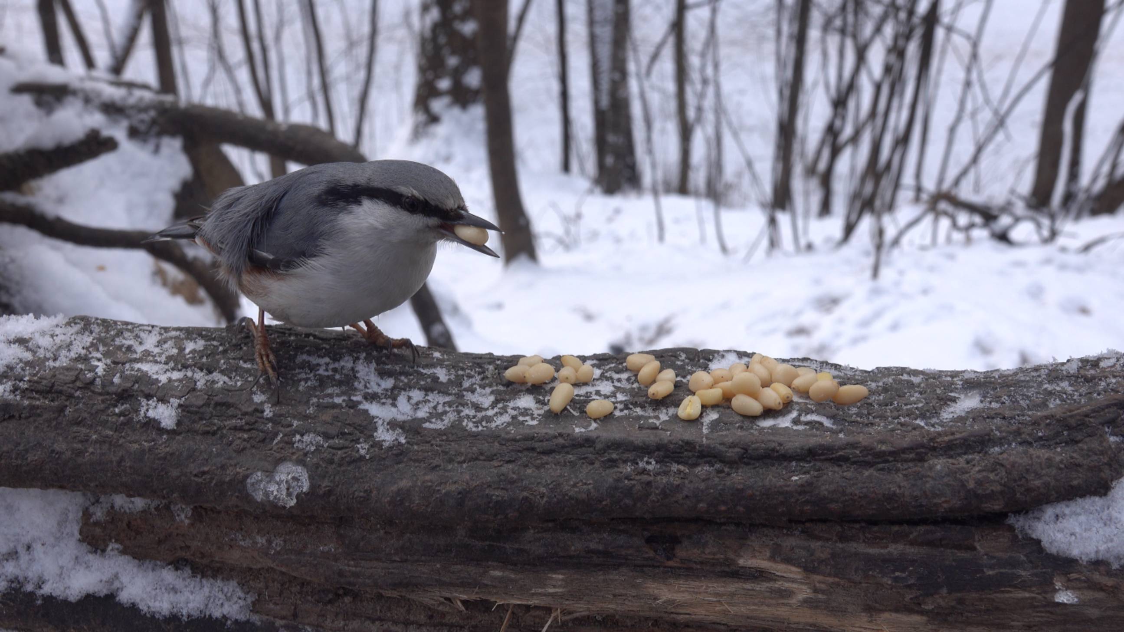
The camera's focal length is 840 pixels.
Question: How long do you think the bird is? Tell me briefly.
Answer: Approximately 13 centimeters.

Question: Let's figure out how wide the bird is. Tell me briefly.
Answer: 6 centimeters, roughly.

